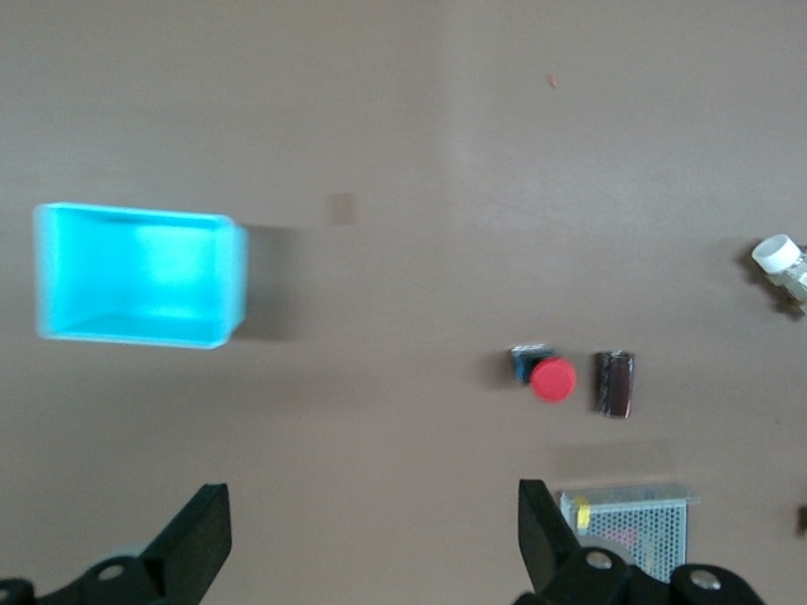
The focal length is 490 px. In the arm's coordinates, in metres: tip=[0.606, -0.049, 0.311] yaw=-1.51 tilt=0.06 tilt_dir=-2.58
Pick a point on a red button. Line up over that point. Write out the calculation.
Red button: pixel (552, 378)
Where the gripper would land: (387, 325)
Error right in the picture ≈ 0.141 m
Error up in the picture ≈ -0.038 m
Picture right, in the arm's axes = (cos(yaw), sin(yaw)) = (cos(-1.51), sin(-1.51)) = (0.061, -0.998)
Picture up, in the arm's axes = (-sin(yaw), cos(yaw)) = (0.998, 0.061)
Move = error right * picture right + error up * picture up = 0.141 * (0.061, -0.998) + (-0.038) * (0.998, 0.061) = (-0.029, -0.143) m
Target = tip + move = (0.606, -0.049) + (-0.029, -0.143) = (0.577, -0.192) m
Distance to move = sqrt((-0.029)^2 + (-0.143)^2) = 0.146 m
Lined up already (within 0.02 m)? 0.146 >= 0.02, so no
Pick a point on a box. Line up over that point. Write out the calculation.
Box: pixel (133, 276)
Where the gripper would land: (387, 325)
Error right in the picture ≈ -0.240 m
Error up in the picture ≈ 0.054 m
Picture right, in the arm's axes = (cos(yaw), sin(yaw)) = (cos(-1.51), sin(-1.51)) = (0.061, -0.998)
Picture up, in the arm's axes = (-sin(yaw), cos(yaw)) = (0.998, 0.061)
Move = error right * picture right + error up * picture up = -0.240 * (0.061, -0.998) + 0.054 * (0.998, 0.061) = (0.039, 0.243) m
Target = tip + move = (0.606, -0.049) + (0.039, 0.243) = (0.645, 0.194) m
Distance to move = sqrt(0.039^2 + 0.243^2) = 0.246 m
Lined up already (within 0.02 m)? 0.246 >= 0.02, so no
